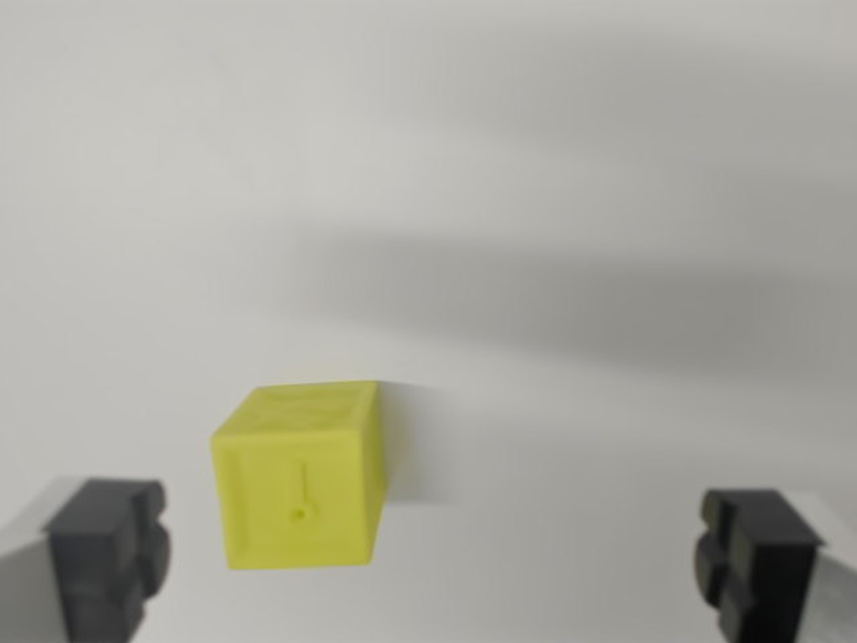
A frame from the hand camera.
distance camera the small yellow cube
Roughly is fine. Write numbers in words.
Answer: Twenty-five centimetres.
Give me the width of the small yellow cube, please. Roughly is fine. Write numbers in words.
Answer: Seven centimetres.
